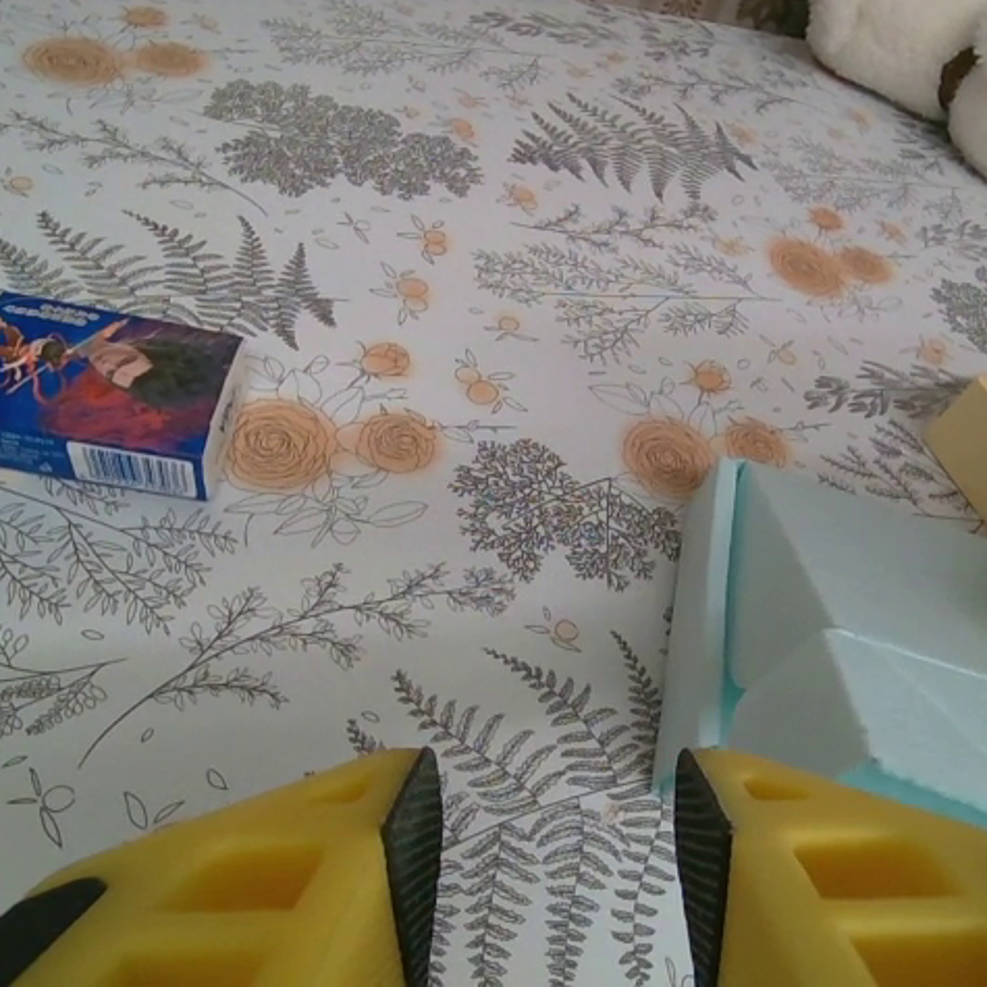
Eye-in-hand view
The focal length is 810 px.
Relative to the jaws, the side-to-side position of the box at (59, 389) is 143mm to the left.
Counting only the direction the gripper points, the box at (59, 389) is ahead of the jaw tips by 153mm.
